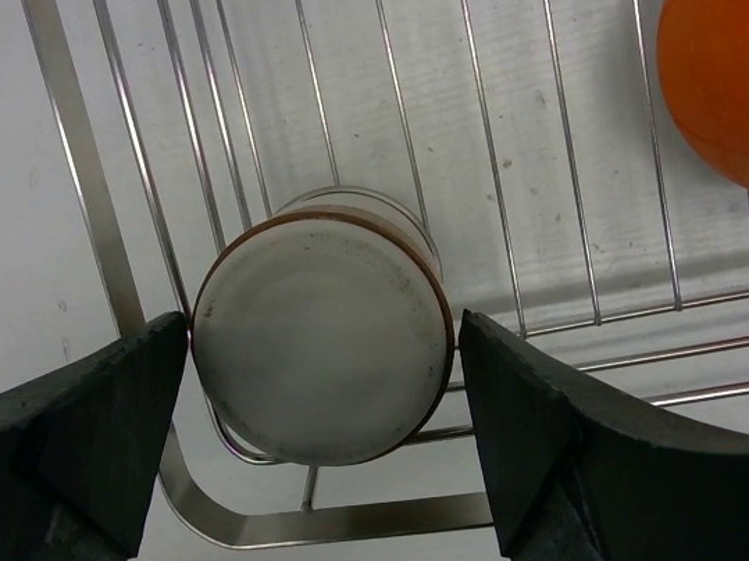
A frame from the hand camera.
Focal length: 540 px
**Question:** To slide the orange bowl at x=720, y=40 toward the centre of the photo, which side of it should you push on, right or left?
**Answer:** right

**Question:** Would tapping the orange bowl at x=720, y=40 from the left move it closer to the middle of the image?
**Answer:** no

